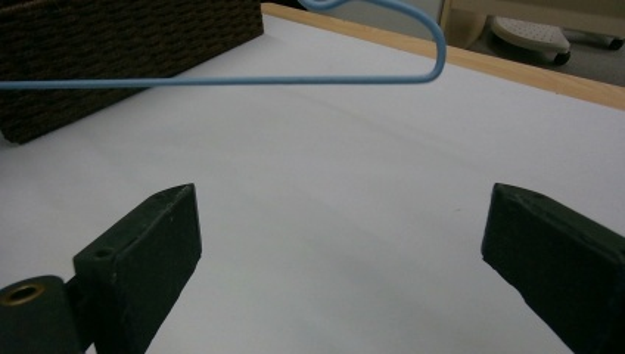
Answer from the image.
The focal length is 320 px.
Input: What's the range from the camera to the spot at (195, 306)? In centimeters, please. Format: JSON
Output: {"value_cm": 21.2}
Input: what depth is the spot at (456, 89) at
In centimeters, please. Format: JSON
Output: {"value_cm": 37.2}
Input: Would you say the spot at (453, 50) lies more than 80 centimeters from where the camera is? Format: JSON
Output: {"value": false}
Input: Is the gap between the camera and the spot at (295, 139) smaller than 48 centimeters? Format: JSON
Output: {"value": true}
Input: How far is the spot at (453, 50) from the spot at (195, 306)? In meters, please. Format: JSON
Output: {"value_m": 0.465}
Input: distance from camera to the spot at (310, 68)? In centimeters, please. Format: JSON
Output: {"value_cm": 43.3}
